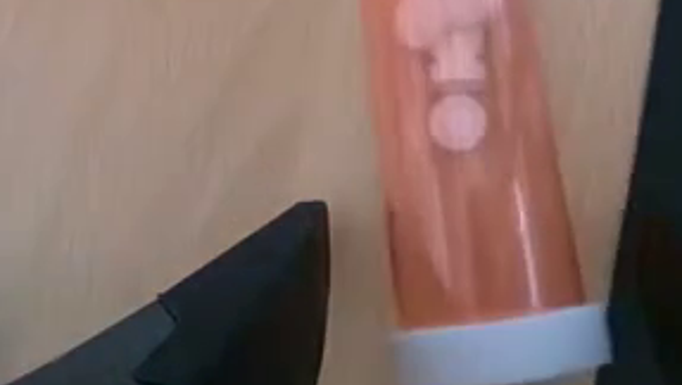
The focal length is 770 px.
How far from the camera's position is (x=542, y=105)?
0.108m

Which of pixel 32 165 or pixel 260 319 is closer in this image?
pixel 260 319

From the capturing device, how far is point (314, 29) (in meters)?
0.117

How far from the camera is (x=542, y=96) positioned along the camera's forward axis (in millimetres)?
109

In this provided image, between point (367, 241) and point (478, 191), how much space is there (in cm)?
2.0

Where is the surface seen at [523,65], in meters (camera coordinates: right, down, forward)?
(0.026, -0.018, 0.107)

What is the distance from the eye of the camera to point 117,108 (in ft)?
0.402

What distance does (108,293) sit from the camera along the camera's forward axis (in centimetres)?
12.2

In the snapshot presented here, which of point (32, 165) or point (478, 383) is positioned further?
point (32, 165)

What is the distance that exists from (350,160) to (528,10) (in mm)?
35

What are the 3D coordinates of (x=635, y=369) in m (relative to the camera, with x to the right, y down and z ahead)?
(0.042, 0.025, 0.108)

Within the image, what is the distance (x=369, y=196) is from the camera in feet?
0.377

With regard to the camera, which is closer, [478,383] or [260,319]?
[260,319]

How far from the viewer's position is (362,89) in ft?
0.379

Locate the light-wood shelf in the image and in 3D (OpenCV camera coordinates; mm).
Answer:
(77,108), at (-41, -14, 124)

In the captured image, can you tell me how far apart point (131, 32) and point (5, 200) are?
0.107ft

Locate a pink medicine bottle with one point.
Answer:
(464, 108)

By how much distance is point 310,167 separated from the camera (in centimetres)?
11.7
